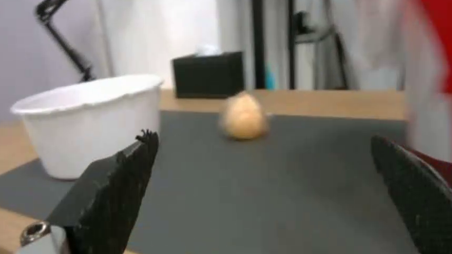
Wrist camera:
Depth reading at the tissue box? I need it in centimeters.

77

Taking depth into account, what's the distance between the bowl at (78, 124) and the tissue box at (215, 76)? I need it in centimeters.

45

Measure the tissue box for me, longest side. I need it in centimeters.

22

Camera-to-bowl range? I need it in centimeters.

37

